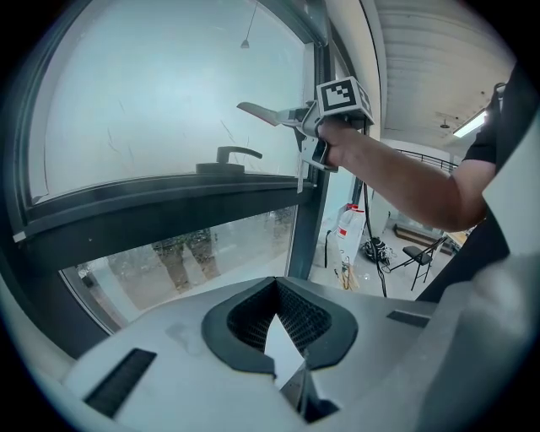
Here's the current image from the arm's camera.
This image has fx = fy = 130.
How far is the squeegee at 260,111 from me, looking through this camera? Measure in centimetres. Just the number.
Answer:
26.0
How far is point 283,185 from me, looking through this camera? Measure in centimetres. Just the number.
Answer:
38.7
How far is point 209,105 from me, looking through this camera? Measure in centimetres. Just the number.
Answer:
22.0
